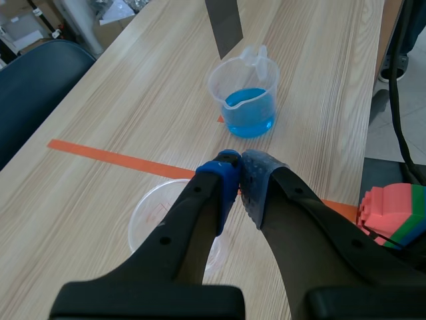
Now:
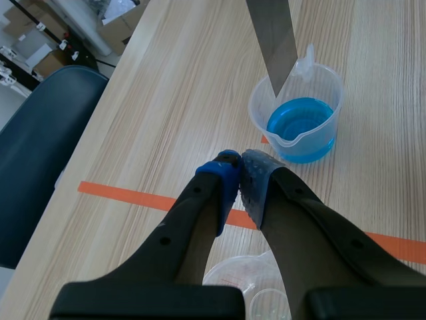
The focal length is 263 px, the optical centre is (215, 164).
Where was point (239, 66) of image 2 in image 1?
[212, 64]
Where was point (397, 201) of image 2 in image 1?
[311, 170]
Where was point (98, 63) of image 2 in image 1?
hidden
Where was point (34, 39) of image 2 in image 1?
[27, 23]
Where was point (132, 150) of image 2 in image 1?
[106, 118]
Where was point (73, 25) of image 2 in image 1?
[70, 20]
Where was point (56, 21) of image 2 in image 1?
[54, 12]
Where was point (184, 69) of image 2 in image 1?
[166, 60]
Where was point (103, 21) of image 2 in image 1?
[100, 22]
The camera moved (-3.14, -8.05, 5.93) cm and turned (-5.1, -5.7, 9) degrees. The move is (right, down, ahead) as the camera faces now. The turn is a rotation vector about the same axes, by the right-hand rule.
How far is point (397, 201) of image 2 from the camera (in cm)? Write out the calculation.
Match in image 1: (311, 170)
Lens distortion: small
Without the rotation = (311, 170) rotated by (5.1, 5.7, -9) degrees = (340, 128)
Parallax in y = 128 - 201 = -73 px
Pixels from centre = 128 - 164 = -36 px
Depth = (focal length * move down - pixels from centre * move ahead) / parallax = (263 * (-8.05) - (-36) * 5.93) / (-73) = (-2117.15 - (-213.48)) / (-73) = -1903.67 / (-73) = 26.1 cm
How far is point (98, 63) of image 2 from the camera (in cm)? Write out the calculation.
Match in image 1: hidden, so can't triangulate
Depth ≈ 218.9 cm
